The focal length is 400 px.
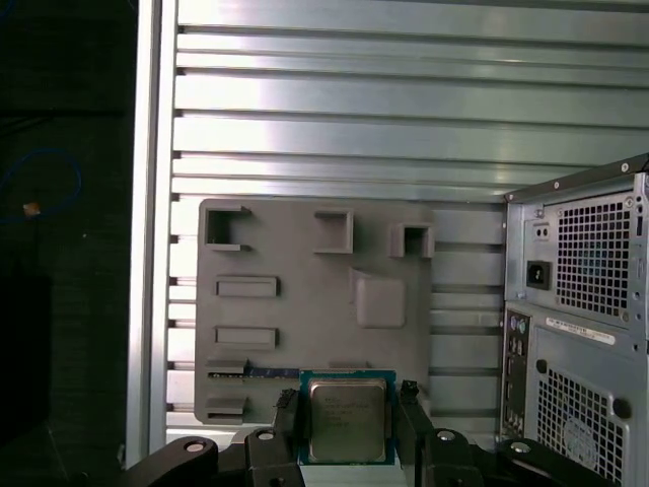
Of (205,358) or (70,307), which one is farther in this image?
(70,307)

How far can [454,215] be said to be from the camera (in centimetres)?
38.5

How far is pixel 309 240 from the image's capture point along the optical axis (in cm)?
37.6

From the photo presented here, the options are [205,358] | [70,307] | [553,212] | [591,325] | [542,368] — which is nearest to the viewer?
[591,325]

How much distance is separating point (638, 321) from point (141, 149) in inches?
15.85

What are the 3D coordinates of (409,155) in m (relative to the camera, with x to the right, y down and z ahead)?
(0.082, -0.089, 0.385)

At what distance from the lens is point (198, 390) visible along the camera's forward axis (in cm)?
37.4

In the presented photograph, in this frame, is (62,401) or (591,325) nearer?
(591,325)

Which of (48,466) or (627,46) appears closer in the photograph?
(627,46)

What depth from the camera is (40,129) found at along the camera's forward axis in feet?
3.96

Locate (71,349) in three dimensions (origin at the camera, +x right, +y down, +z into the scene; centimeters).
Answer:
(-76.8, 30.7, 121.4)

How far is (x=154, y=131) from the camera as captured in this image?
1.251 feet

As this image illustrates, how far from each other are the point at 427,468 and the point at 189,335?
325 mm

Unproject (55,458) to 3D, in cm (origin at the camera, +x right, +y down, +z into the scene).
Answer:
(-82.9, 64.7, 123.0)

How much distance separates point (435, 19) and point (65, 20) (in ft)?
4.24

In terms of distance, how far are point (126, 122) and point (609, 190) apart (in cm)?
127.5

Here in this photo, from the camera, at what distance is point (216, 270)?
0.37 metres

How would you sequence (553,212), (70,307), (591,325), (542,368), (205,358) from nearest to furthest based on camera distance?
1. (591,325)
2. (542,368)
3. (553,212)
4. (205,358)
5. (70,307)

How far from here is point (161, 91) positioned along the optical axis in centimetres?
38.0

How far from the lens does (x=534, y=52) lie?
386 millimetres

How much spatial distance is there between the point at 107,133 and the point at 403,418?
52.46 inches

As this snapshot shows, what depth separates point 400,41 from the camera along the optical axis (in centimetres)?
38.4

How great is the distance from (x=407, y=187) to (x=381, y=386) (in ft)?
0.86
